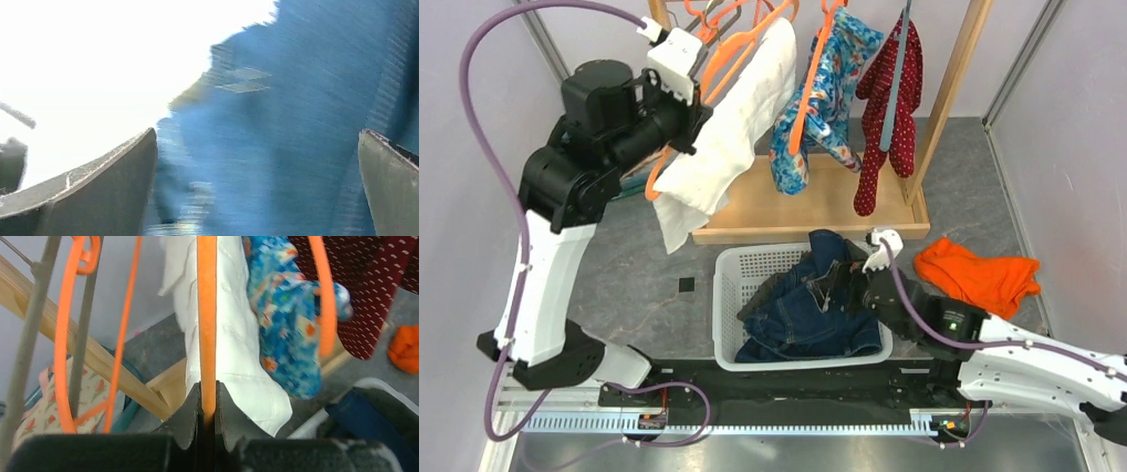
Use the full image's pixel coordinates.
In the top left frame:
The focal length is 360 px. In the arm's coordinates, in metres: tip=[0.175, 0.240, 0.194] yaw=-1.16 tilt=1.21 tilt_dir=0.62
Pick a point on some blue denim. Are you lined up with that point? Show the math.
Blue denim: pixel (363, 98)
Where the gripper would land if it went straight down: (286, 146)
Error right in the picture ≈ 0.039 m
Error up in the picture ≈ 0.018 m
Picture right, in the arm's axes = (cos(yaw), sin(yaw)) = (cos(-1.16), sin(-1.16)) = (0.399, -0.917)
Picture up, in the arm's axes = (-sin(yaw), cos(yaw)) = (0.917, 0.399)
Move = error right × picture right + error up × picture up = 0.039 × (0.399, -0.917) + 0.018 × (0.917, 0.399) = (0.032, -0.029) m
Goal = tip + move = (0.175, 0.240) + (0.032, -0.029) = (0.207, 0.211) m
Distance to move = √(0.032² + (-0.029)²) = 0.043 m
Lined up (within 0.02 m)? 0.043 ≥ 0.02, so no
